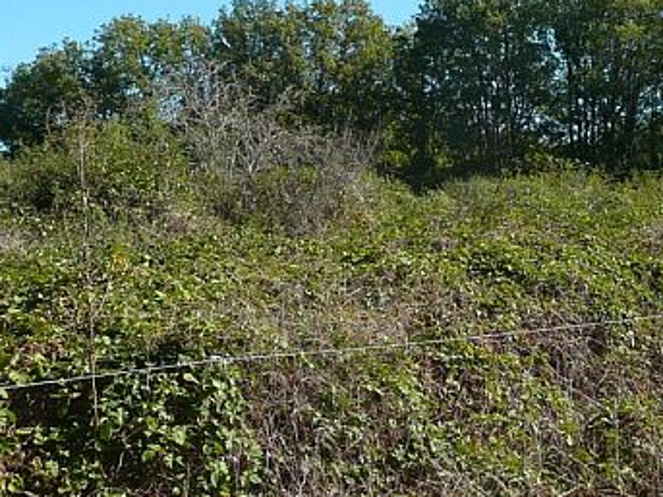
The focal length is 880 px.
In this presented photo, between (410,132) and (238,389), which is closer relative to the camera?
(238,389)

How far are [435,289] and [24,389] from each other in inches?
108

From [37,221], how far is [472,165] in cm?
2388

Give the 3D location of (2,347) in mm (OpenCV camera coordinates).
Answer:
(-1543, 461, 4525)

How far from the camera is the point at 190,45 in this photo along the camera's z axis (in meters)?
35.8

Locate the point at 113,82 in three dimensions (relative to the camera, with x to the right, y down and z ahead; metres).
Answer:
(-8.53, -6.64, 36.35)

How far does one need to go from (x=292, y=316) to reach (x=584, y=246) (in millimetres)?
3163

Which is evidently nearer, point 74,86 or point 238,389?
point 238,389

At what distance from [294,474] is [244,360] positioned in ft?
2.11

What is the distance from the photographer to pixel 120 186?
10.4 metres

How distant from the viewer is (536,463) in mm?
4483

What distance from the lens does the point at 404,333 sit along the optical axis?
5.40 metres

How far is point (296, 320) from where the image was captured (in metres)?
5.24

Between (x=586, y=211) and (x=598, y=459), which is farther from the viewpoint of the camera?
(x=586, y=211)

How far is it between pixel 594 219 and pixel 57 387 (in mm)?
5893

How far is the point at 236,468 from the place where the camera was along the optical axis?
4203mm

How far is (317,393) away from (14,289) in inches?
78.5

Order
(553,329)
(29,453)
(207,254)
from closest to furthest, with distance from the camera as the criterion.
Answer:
(29,453), (553,329), (207,254)

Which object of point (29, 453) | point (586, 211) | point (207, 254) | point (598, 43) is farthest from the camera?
point (598, 43)

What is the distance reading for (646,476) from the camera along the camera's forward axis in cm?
447

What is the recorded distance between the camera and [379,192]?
12.6m

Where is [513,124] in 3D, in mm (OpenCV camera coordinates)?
(6594, -4497, 31360)

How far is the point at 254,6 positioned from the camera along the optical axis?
3508cm
